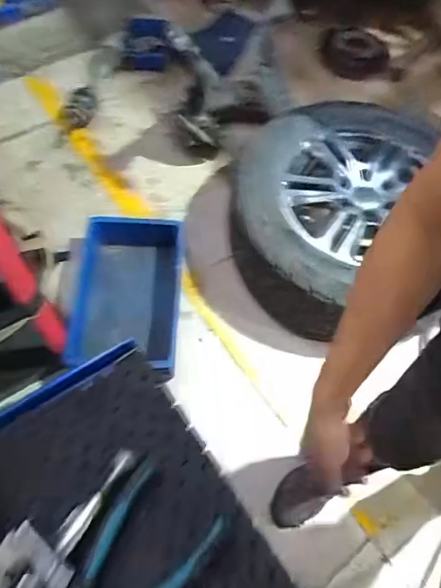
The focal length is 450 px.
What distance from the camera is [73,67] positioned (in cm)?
160.6

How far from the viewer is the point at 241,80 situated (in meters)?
1.482

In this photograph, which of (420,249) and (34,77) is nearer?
(420,249)

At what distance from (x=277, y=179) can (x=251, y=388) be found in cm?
55.8

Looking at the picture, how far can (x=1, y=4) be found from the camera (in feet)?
5.230

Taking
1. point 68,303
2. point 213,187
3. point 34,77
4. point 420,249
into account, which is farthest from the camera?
point 34,77

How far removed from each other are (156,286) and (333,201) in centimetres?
52.7

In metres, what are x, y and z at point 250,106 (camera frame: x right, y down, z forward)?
(0.103, -0.636, 1.540)

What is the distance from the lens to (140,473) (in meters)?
0.345

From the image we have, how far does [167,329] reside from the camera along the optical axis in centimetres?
121.7

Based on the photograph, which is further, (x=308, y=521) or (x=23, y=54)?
(x=23, y=54)

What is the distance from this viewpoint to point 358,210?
1188 mm

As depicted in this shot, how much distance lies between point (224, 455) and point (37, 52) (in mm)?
1526

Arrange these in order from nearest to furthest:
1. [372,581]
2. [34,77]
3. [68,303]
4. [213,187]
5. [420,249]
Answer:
[420,249] → [372,581] → [68,303] → [213,187] → [34,77]

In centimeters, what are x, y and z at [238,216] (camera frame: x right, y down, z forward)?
(5.7, -24.3, 141.6)

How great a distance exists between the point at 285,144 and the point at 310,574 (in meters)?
1.060

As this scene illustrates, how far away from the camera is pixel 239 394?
1.202 metres

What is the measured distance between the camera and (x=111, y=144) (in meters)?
1.522

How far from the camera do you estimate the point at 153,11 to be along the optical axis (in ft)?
6.157

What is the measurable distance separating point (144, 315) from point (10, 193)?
56.9 centimetres

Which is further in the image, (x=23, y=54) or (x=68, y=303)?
(x=23, y=54)

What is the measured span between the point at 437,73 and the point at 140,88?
1.059 m

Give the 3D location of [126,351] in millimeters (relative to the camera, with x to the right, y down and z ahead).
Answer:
(-84, 51, 403)
